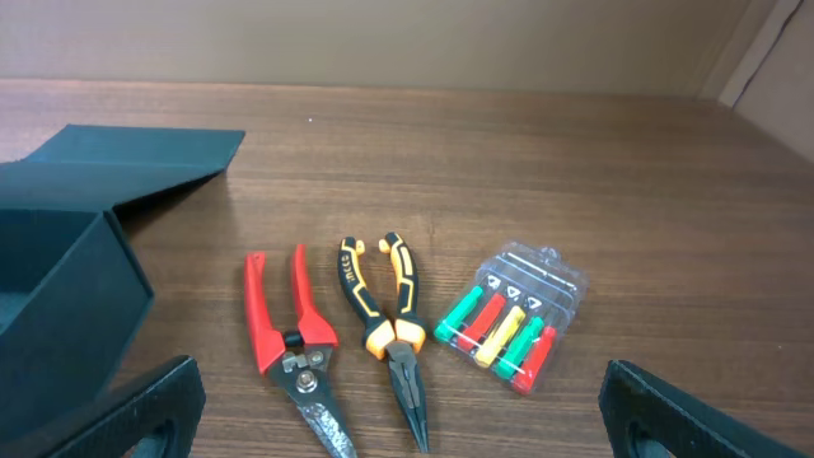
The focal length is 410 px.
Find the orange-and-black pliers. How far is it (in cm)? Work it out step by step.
Pixel: (295, 369)
Endpoints: (259, 365), (337, 346)
Apparent size = √((337 − 259)² + (365 − 346)²) = 80 px
Actual size ≈ 4.7 cm
Depth = focal length × actual size ÷ apparent size = 410 × 4.7 ÷ 80 = 24.1 cm
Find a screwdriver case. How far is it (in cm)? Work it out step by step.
Pixel: (504, 323)
Endpoints: (473, 279), (562, 338)
Apparent size = √((562 − 473)² + (338 − 279)²) = 107 px
Actual size ≈ 7.3 cm
Depth = focal length × actual size ÷ apparent size = 410 × 7.3 ÷ 107 = 28.0 cm
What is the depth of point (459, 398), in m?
0.249
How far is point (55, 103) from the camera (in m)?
0.500
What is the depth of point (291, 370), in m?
0.243
